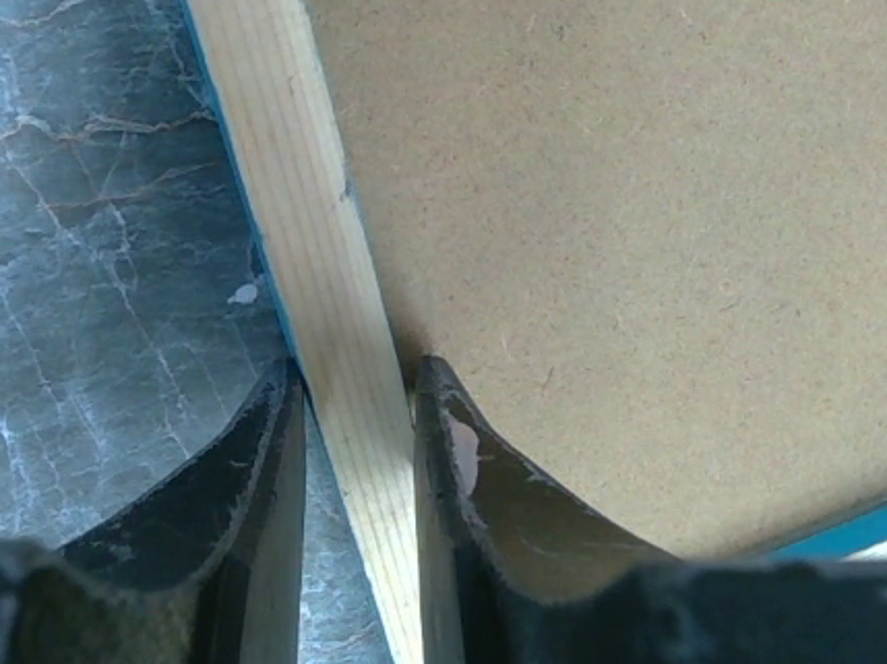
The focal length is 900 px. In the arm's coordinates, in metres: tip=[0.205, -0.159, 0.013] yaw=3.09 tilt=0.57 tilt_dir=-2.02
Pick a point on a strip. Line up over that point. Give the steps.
Strip: at (354, 340)
Going straight down, the gripper lands at: (352, 367)
Gap right in the image ≈ -0.002 m
Gap up in the image ≈ 0.010 m
Image right, in the arm's axes = (cos(yaw), sin(yaw)) = (cos(3.09), sin(3.09)) = (-0.999, 0.052)
Image up, in the arm's axes = (-sin(yaw), cos(yaw)) = (-0.052, -0.999)
Move = gap right × image right + gap up × image up = -0.002 × (-0.999, 0.052) + 0.010 × (-0.052, -0.999) = (0.001, -0.010) m
Target = tip + move = (0.205, -0.159) + (0.001, -0.010) = (0.206, -0.169) m
Length of the move = √(0.001² + (-0.010)²) = 0.010 m
Lined up before moving (within 0.02 m)? 0.010 < 0.02, so yes
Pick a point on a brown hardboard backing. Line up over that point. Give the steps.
Brown hardboard backing: at (774, 34)
Going straight down, the gripper lands at: (352, 367)
Gap right in the image ≈ 0.071 m
Gap up in the image ≈ 0.054 m
Image right, in the arm's axes = (cos(yaw), sin(yaw)) = (cos(3.09), sin(3.09)) = (-0.999, 0.052)
Image up, in the arm's axes = (-sin(yaw), cos(yaw)) = (-0.052, -0.999)
Move = gap right × image right + gap up × image up = 0.071 × (-0.999, 0.052) + 0.054 × (-0.052, -0.999) = (-0.074, -0.050) m
Target = tip + move = (0.205, -0.159) + (-0.074, -0.050) = (0.131, -0.209) m
Length of the move = √((-0.074)² + (-0.050)²) = 0.089 m
Lined up before moving (within 0.02 m)? 0.089 ≥ 0.02, so no
